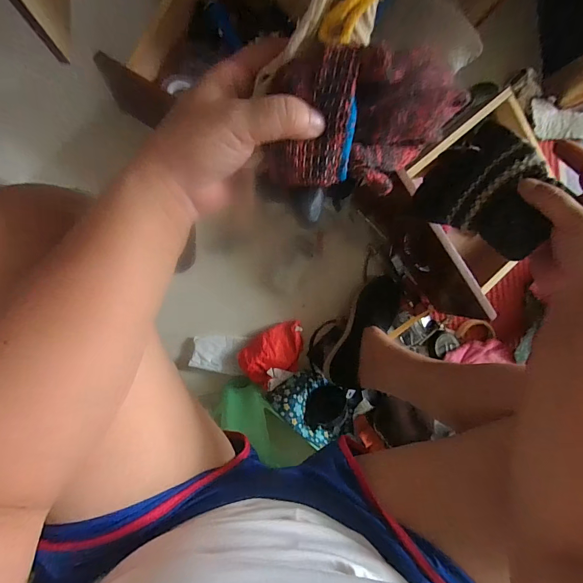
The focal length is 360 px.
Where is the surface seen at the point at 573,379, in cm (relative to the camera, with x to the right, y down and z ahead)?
(22.1, 6.9, 28.2)

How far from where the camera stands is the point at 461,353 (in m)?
0.74

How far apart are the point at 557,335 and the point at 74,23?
847mm

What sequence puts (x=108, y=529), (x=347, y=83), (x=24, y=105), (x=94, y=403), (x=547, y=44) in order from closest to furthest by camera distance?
1. (x=347, y=83)
2. (x=94, y=403)
3. (x=108, y=529)
4. (x=24, y=105)
5. (x=547, y=44)

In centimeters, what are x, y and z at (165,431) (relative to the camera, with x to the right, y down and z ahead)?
(-10.9, 12.2, 31.3)

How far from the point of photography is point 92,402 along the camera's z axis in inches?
8.45

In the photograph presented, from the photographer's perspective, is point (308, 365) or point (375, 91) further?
point (308, 365)

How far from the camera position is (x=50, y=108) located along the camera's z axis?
0.65 m

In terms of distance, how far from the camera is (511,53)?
78.1 centimetres

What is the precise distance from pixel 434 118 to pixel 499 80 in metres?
0.77

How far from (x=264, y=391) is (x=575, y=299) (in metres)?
0.52

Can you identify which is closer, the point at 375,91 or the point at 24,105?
the point at 375,91

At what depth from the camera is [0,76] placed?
24.72 inches

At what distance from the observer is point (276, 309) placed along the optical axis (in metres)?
0.74

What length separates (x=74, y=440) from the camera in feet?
0.70

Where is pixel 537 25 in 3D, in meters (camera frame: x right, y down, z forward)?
(0.534, -0.576, 0.781)

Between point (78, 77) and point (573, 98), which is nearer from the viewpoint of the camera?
point (78, 77)

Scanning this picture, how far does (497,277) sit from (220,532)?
2.020 ft

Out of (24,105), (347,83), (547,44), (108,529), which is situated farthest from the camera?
(547,44)

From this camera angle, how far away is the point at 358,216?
714mm

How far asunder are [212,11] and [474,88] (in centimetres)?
53.8

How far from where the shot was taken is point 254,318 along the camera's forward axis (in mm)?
750

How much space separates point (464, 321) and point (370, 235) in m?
0.28
